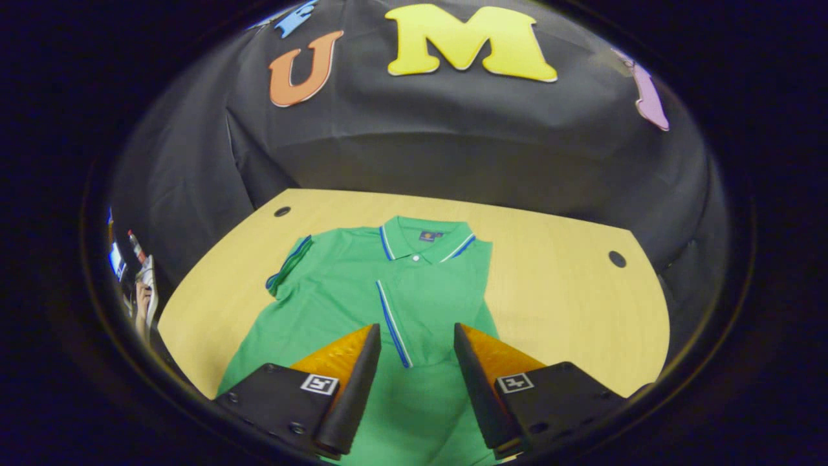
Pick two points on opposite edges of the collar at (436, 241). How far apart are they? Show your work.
Real size ≈ 16.4 cm
Opposite edges: (380, 236), (468, 244)
Apparent size = sqrt((468 - 380)^2 + (244 - 236)^2) = 88 px
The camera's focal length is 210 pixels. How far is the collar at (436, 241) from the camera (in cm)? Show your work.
Depth = focal length * real size / apparent size = 210 * 16.4 / 88 = 39.1 cm
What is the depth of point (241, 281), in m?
0.31
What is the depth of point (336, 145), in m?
0.46
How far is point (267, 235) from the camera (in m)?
0.43
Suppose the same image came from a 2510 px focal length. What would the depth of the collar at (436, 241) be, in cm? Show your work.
Depth = focal length * real size / apparent size = 2510 * 16.4 / 88 = 467.8 cm
